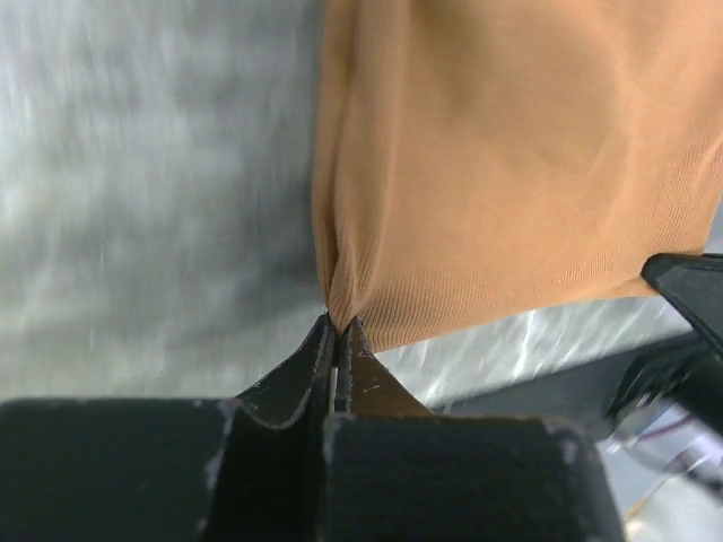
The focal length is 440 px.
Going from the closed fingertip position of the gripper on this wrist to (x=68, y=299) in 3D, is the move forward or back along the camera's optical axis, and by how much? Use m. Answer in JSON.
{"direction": "back", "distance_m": 0.022}

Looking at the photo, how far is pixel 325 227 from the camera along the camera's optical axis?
0.146 metres

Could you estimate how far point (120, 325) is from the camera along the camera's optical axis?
0.457 ft

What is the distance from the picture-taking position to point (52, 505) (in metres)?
0.029

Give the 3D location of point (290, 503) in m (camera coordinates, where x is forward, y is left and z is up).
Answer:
(0.060, 0.009, -0.031)

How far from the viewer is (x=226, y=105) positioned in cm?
11.9

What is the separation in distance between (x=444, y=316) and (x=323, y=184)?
7.5 cm

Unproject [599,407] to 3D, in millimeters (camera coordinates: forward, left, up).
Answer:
(377, -206, -115)

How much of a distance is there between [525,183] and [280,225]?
99mm

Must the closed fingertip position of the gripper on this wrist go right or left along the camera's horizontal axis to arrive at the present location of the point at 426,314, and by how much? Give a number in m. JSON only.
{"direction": "right", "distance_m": 0.032}

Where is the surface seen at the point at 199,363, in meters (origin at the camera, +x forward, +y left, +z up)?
(0.162, 0.059, -0.033)

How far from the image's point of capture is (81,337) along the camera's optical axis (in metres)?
0.135

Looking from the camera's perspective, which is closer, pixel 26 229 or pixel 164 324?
pixel 26 229

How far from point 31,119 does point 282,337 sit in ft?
0.345

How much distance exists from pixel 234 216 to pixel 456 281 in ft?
0.291

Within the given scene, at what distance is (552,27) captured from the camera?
0.482ft

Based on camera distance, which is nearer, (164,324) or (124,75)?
(124,75)

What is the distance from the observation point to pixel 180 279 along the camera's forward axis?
0.140 meters

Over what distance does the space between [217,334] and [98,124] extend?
0.079 m

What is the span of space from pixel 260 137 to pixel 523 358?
0.217 meters

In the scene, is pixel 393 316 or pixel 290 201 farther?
pixel 393 316

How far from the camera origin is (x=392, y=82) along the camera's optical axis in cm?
13.3

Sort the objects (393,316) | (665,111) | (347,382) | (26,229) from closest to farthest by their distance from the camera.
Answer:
1. (347,382)
2. (26,229)
3. (393,316)
4. (665,111)

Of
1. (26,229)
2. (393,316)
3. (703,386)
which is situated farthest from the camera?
(703,386)

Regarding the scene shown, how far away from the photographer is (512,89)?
0.153 meters

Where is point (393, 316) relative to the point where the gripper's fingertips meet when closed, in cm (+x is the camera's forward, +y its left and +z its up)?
(1.8, -1.9, 0.2)

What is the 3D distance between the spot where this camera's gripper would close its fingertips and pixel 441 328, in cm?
5.2
